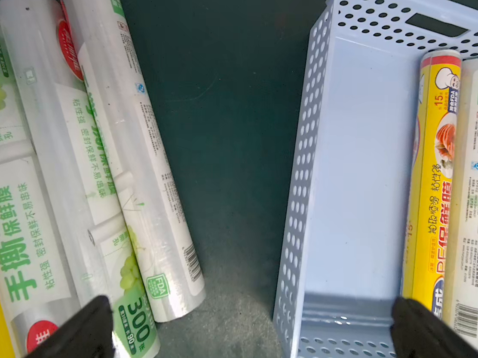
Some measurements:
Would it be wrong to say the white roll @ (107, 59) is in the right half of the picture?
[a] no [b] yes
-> b
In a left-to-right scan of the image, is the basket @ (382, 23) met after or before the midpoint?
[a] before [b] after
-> b
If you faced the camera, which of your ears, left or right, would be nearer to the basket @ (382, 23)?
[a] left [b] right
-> a
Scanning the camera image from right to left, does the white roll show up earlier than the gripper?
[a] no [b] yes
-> a
